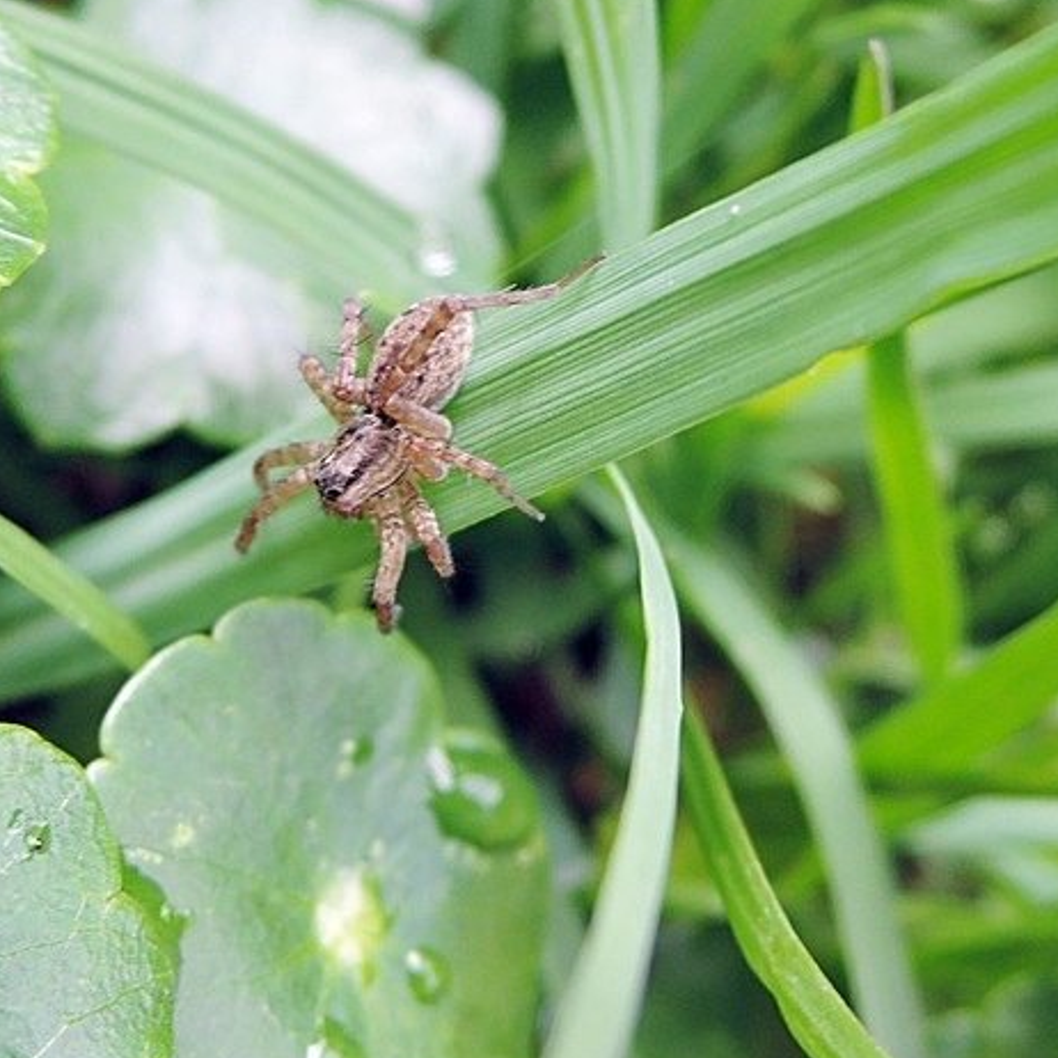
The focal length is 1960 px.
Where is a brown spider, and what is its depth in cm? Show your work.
Position in the image: (388, 433)
Endpoints: (379, 626), (463, 298)
Apparent size = √((463 - 379)² + (626 - 298)²) = 339 px
True size ≈ 1.6 cm
Distance = focal length × true size / apparent size = 1960 × 1.6 / 339 = 9.3 cm
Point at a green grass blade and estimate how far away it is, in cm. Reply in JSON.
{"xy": [591, 981], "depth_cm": 7.5}
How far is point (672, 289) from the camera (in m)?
0.079
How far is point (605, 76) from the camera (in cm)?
9.2
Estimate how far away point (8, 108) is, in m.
0.083
